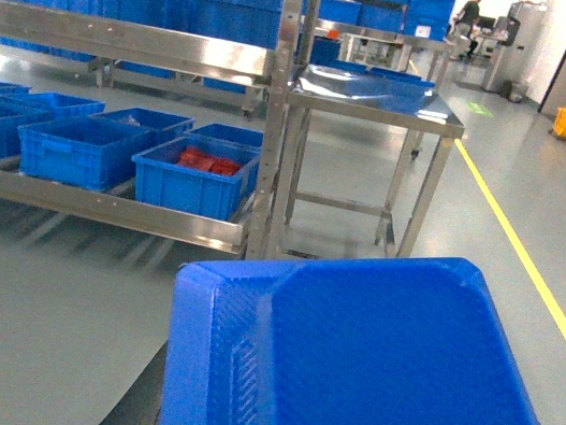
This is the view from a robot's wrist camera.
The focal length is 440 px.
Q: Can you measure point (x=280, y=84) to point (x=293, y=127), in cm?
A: 15.4 cm
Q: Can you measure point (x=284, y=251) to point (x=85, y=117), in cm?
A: 103.1 cm
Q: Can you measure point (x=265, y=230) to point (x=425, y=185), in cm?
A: 57.5 cm
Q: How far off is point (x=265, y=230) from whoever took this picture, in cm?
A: 160.3 cm
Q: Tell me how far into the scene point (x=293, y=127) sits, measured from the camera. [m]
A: 1.420 m
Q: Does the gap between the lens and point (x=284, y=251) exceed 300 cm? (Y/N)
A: N
